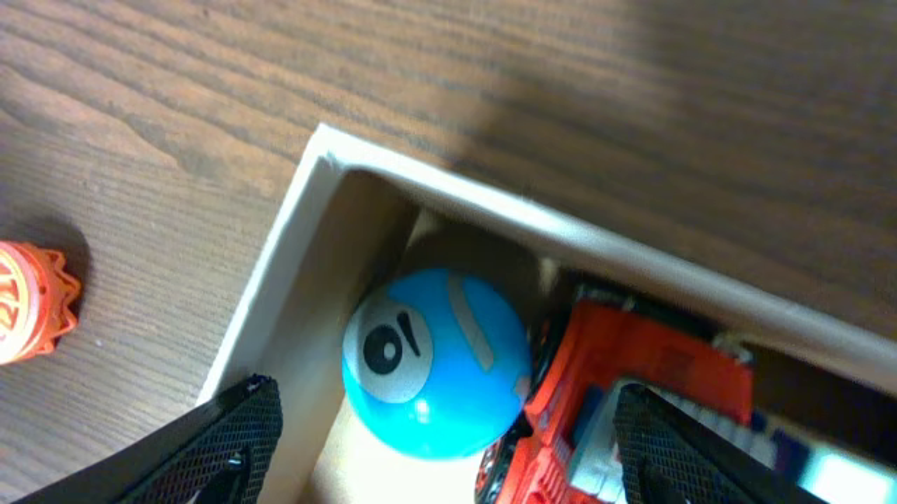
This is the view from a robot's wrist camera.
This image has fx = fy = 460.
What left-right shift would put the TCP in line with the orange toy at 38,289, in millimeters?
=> Maybe 162 mm to the left.
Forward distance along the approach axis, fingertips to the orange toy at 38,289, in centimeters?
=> 8.3 cm.
